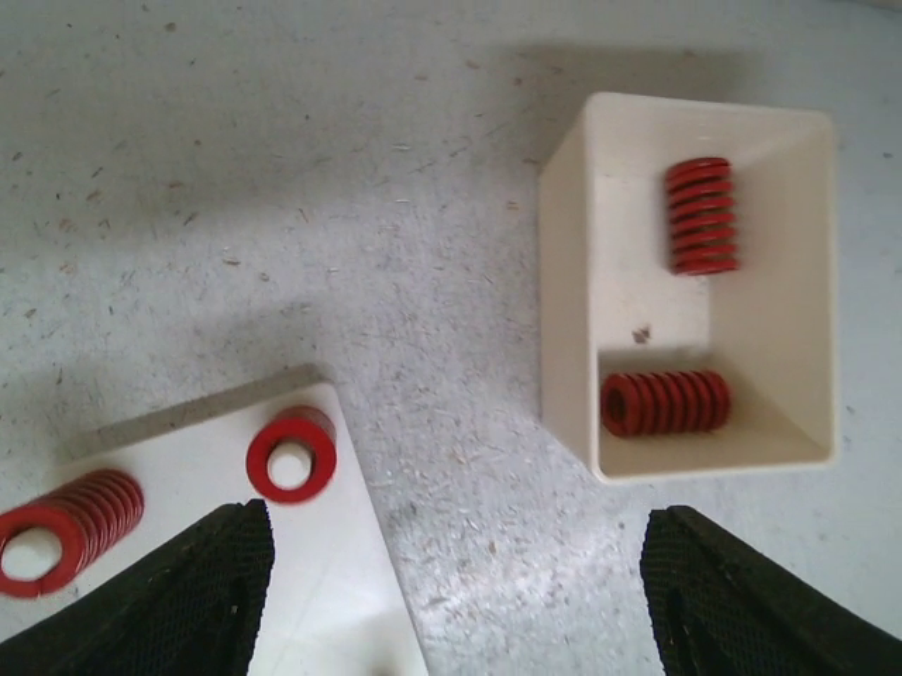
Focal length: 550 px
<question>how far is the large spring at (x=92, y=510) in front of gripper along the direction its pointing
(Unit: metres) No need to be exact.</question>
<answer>0.07m</answer>
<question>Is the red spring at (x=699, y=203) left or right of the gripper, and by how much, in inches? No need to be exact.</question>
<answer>4in to the right</answer>
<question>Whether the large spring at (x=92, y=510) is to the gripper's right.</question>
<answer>No</answer>
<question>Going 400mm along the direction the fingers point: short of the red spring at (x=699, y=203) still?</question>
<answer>No</answer>
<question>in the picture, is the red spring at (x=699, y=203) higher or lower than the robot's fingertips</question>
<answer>Higher</answer>
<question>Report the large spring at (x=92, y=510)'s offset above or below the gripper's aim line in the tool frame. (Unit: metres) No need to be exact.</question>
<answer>0.06m down</answer>
